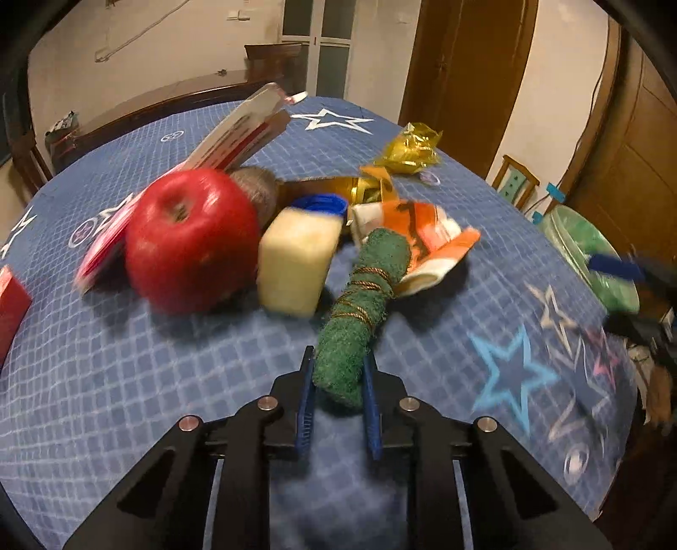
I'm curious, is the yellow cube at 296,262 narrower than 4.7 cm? yes
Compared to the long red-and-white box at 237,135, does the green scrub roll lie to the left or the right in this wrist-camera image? right
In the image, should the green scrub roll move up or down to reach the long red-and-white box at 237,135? up
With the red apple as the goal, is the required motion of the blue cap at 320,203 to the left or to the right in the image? left
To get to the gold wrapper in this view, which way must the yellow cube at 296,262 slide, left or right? right
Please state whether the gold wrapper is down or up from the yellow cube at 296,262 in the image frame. up
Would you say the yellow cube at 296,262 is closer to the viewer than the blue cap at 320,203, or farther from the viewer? closer
